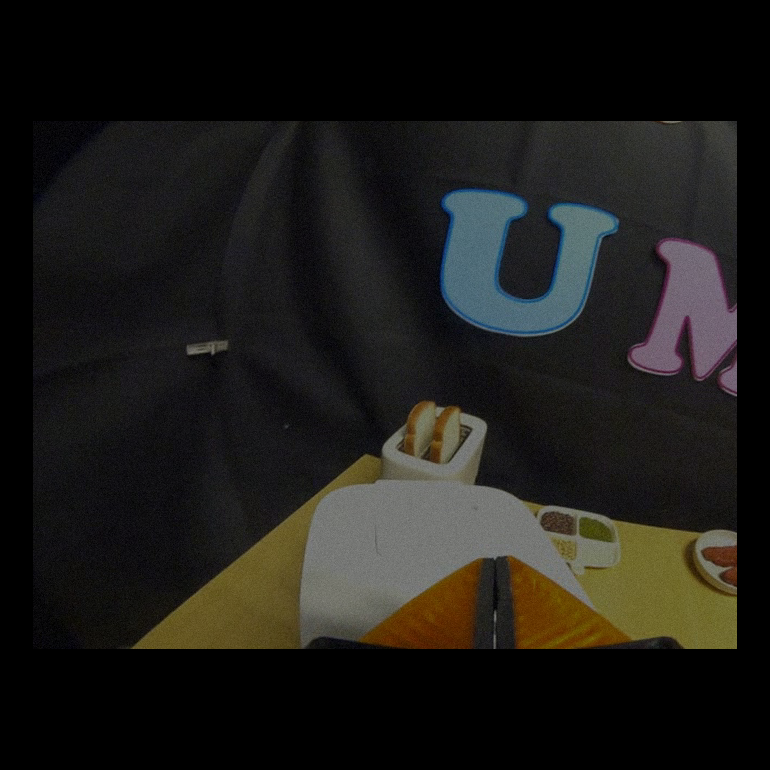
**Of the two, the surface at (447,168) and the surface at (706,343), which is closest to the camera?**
The surface at (706,343)

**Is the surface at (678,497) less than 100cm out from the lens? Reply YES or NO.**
YES

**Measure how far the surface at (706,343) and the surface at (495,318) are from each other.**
40.9cm

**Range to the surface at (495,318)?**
59.8cm

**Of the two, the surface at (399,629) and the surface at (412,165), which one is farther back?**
The surface at (412,165)

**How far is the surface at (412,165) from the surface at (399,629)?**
79.7cm

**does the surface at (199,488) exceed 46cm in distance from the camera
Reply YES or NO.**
YES

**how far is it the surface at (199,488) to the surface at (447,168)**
99.7cm

